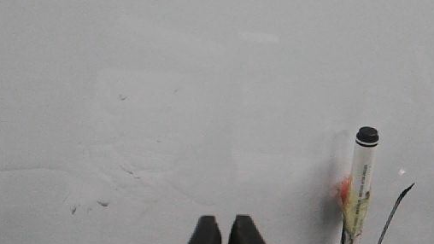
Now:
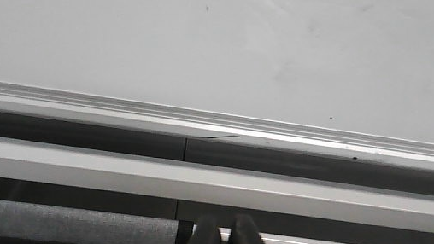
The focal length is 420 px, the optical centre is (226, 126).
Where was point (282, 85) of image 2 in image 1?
out of view
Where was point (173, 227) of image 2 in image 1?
out of view
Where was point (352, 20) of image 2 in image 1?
out of view
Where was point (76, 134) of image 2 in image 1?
out of view
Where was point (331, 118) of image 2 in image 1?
out of view
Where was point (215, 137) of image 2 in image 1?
out of view
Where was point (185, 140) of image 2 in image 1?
out of view
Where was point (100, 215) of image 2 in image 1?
out of view
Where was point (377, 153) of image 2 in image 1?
out of view
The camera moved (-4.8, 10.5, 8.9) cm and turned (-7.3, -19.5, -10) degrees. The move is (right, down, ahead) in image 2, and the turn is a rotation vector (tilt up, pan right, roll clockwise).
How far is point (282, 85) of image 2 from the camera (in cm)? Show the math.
Match in image 1: out of view, so can't triangulate
Depth ≈ 24.5 cm
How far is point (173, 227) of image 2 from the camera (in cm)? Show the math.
Match in image 1: out of view, so can't triangulate
Depth ≈ 31.8 cm
